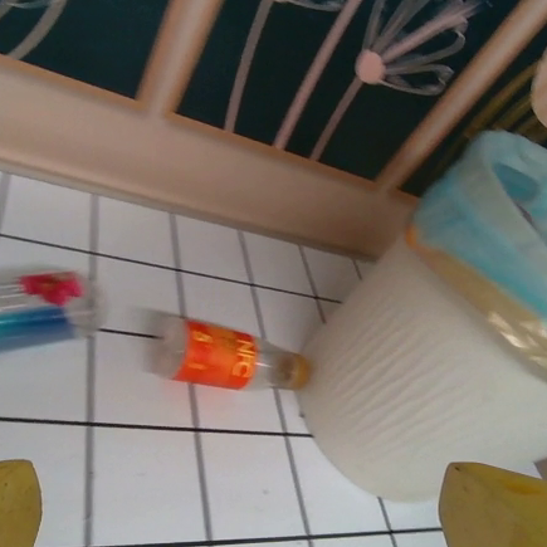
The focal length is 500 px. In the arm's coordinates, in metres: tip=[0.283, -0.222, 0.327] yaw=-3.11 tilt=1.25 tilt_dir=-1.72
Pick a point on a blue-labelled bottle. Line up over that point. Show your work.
Blue-labelled bottle: pixel (9, 325)
Going straight down, the gripper lands: below the picture
Gap right in the picture ≈ -0.064 m
Gap up in the picture ≈ 0.232 m
Picture right, in the arm's axes = (cos(yaw), sin(yaw)) = (cos(-3.11), sin(-3.11)) = (-1.000, -0.032)
Picture up, in the arm's axes = (-sin(yaw), cos(yaw)) = (0.032, -1.000)
Move = gap right · picture right + gap up · picture up = -0.064 · (-1.000, -0.032) + 0.232 · (0.032, -1.000) = (0.071, -0.230) m
New position = tip + move = (0.283, -0.222) + (0.071, -0.230) = (0.354, -0.452) m
Distance to move = √(0.071² + (-0.230)²) = 0.241 m
Lined up before moving (within 0.02 m)? 0.241 ≥ 0.02, so no
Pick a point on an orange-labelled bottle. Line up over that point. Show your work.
Orange-labelled bottle: pixel (216, 356)
Going straight down, the gripper lands: below the picture
Gap right in the picture ≈ 0.114 m
Gap up in the picture ≈ 0.238 m
Picture right, in the arm's axes = (cos(yaw), sin(yaw)) = (cos(-3.11), sin(-3.11)) = (-1.000, -0.032)
Picture up, in the arm's axes = (-sin(yaw), cos(yaw)) = (0.032, -1.000)
Move = gap right · picture right + gap up · picture up = 0.114 · (-1.000, -0.032) + 0.238 · (0.032, -1.000) = (-0.106, -0.242) m
New position = tip + move = (0.283, -0.222) + (-0.106, -0.242) = (0.177, -0.464) m
Distance to move = √((-0.106)² + (-0.242)²) = 0.264 m
Lined up before moving (within 0.02 m)? 0.264 ≥ 0.02, so no
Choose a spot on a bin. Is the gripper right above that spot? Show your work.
Bin: pixel (399, 377)
Going straight down, the gripper lands: below the picture
Gap right in the picture ≈ 0.240 m
Gap up in the picture ≈ 0.199 m
Picture right, in the arm's axes = (cos(yaw), sin(yaw)) = (cos(-3.11), sin(-3.11)) = (-1.000, -0.032)
Picture up, in the arm's axes = (-sin(yaw), cos(yaw)) = (0.032, -1.000)
Move = gap right · picture right + gap up · picture up = 0.240 · (-1.000, -0.032) + 0.199 · (0.032, -1.000) = (-0.234, -0.207) m
New position = tip + move = (0.283, -0.222) + (-0.234, -0.207) = (0.049, -0.429) m
Distance to move = √((-0.234)² + (-0.207)²) = 0.312 m
Lined up (within 0.02 m)? 0.312 ≥ 0.02, so no
